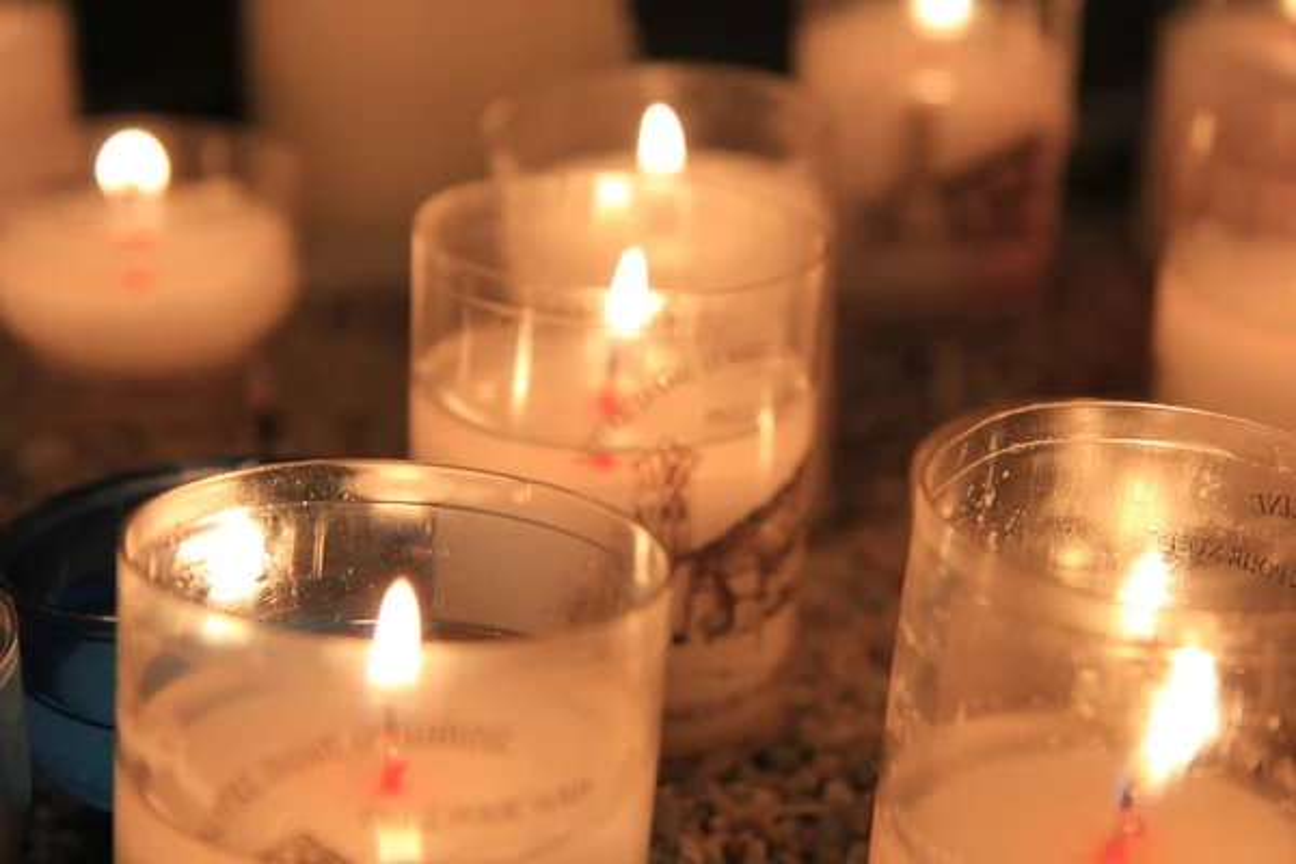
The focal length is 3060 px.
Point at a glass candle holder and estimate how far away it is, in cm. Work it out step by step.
Position in the image: (640, 394)
Edges: (519, 178), (778, 713)
Apparent size = √((778 - 519)² + (713 - 178)²) = 594 px
Actual size ≈ 8.3 cm
Depth = focal length × actual size / apparent size = 3060 × 8.3 / 594 = 42.8 cm
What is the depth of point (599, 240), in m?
0.471
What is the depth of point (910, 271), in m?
0.570
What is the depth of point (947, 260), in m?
0.571
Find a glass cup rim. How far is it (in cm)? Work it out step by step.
Position in the image: (424, 471)
Edges: (143, 502), (666, 554)
Apparent size = √((666 - 143)² + (554 - 502)²) = 526 px
Actual size ≈ 6.2 cm
Depth = focal length × actual size / apparent size = 3060 × 6.2 / 526 = 36.1 cm
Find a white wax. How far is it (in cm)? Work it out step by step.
Position in the image: (687, 415)
Edges: (467, 333), (791, 614)
Apparent size = √((791 - 467)² + (614 - 333)²) = 429 px
Actual size ≈ 6.0 cm
Depth = focal length × actual size / apparent size = 3060 × 6.0 / 429 = 42.8 cm
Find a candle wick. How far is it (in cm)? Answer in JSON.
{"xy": [392, 761], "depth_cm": 34.4}
